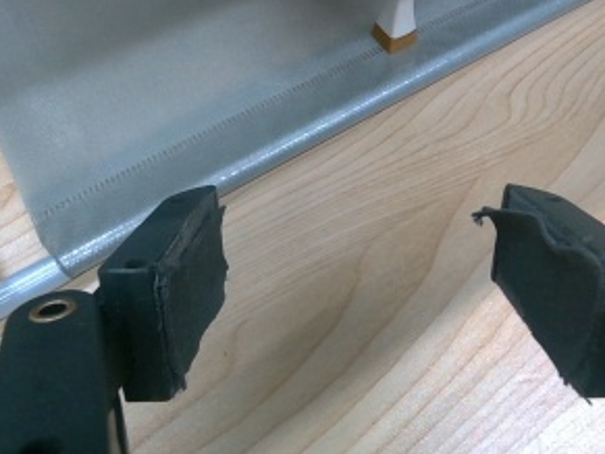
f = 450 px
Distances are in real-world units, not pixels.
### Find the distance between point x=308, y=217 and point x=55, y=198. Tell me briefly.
Somewhere around 0.098 meters.

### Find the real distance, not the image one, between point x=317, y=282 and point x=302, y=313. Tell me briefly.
About 0.013 meters apart.

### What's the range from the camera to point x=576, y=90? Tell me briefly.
The camera is 0.196 meters from point x=576, y=90.

